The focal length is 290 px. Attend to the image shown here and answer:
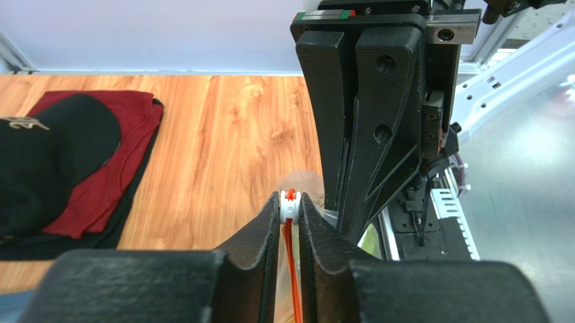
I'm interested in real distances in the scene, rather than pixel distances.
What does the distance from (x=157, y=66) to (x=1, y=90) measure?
0.286 m

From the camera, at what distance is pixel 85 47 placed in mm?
605

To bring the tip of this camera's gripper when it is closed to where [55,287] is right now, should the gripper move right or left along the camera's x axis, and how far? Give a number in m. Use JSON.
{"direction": "left", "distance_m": 0.025}

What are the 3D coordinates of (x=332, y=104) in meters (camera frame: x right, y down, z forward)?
(0.020, -0.029, 0.141)

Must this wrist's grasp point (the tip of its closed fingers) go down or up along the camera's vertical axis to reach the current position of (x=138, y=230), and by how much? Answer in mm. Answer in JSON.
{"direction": "down", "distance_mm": 78}

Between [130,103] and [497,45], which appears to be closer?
[130,103]

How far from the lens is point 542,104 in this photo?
23.30 inches

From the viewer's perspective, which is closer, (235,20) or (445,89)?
(445,89)

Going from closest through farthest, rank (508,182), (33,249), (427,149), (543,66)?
(427,149), (543,66), (33,249), (508,182)

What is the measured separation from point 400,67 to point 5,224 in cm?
50.0

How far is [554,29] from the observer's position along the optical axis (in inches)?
12.57

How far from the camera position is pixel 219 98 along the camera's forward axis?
570 millimetres

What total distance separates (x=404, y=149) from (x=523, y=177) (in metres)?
0.472

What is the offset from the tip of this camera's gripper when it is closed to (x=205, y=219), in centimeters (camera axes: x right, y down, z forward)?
(-12.9, 6.5, 29.1)

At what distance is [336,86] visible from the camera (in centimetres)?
13.3

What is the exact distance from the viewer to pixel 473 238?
1.430ft

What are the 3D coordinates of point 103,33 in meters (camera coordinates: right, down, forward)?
(-0.377, -0.263, 0.578)

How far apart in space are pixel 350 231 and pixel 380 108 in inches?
2.65

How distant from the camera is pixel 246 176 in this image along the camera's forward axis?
482 millimetres

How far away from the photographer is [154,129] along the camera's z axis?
506mm

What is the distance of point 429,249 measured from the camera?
42.3 cm

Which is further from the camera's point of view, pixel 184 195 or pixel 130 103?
pixel 130 103

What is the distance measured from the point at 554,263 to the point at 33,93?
934 mm

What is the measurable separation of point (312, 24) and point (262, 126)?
413 mm

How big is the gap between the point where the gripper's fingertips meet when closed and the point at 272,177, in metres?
0.335

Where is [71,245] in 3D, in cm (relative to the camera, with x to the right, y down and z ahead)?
(-30.1, 11.1, 39.4)

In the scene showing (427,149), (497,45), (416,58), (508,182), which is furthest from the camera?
(497,45)
